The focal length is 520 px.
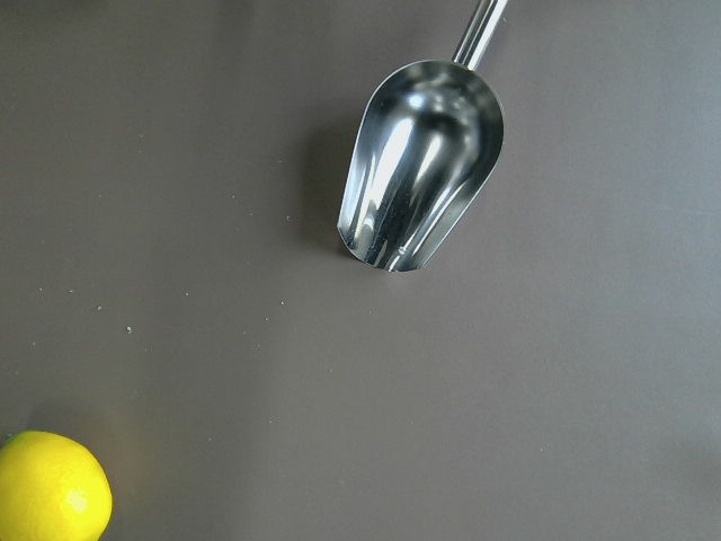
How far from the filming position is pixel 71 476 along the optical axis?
1.089 feet

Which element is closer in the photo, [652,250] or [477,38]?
[477,38]

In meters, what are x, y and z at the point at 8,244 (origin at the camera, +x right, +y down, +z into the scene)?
(-0.262, -0.018, 0.385)

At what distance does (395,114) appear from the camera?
366 millimetres

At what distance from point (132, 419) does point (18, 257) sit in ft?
0.482

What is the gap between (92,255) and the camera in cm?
38.5

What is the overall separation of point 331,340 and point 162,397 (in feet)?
0.427

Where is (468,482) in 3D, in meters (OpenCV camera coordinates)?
(0.078, 0.157, 0.381)

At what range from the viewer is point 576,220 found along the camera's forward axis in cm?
39.1

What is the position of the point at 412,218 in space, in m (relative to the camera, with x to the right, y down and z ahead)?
(0.036, -0.036, 0.370)

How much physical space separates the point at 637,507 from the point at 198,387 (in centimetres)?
33.4

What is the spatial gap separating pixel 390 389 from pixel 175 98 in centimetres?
27.0

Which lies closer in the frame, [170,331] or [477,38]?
[477,38]

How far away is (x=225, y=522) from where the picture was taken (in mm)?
378

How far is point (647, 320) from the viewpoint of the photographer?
0.388 m

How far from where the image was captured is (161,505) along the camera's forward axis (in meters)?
0.378

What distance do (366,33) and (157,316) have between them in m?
0.264

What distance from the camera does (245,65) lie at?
39.3 centimetres

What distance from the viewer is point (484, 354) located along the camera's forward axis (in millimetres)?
386

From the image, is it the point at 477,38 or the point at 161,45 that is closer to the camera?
the point at 477,38

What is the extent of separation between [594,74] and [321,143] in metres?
0.214
